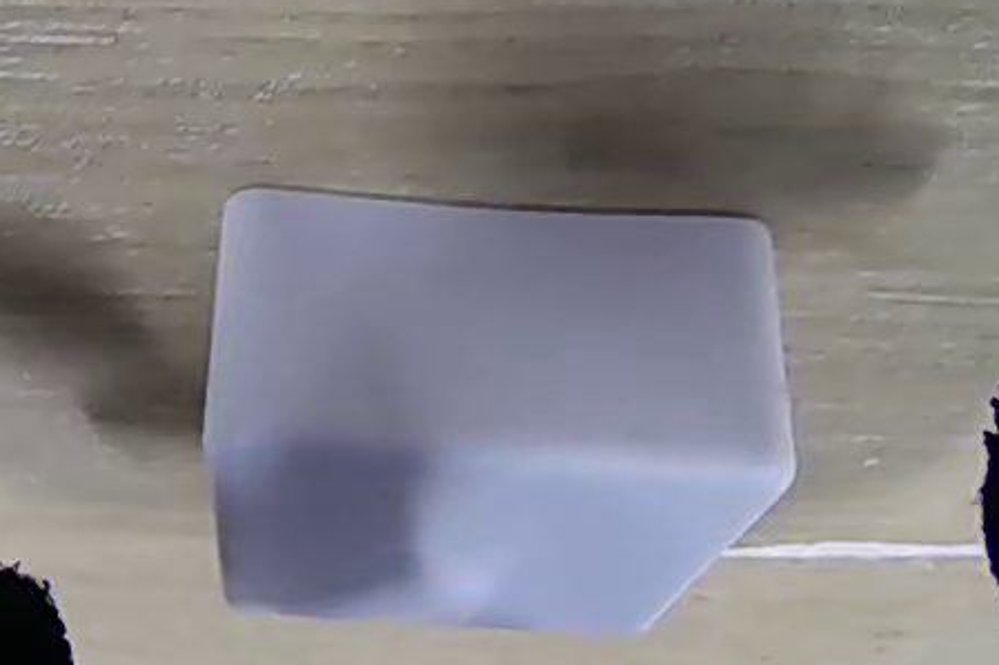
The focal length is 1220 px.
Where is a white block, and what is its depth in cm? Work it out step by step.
Location: (495, 396)
Opposite edges: (208, 398), (790, 434)
Size in the image = √((790 − 208)² + (434 − 398)²) = 583 px
Actual size ≈ 5.7 cm
Depth = focal length × actual size / size in the image = 1220 × 5.7 / 583 = 11.9 cm
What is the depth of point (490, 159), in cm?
12.1
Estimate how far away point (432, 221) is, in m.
0.126
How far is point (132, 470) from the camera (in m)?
0.197
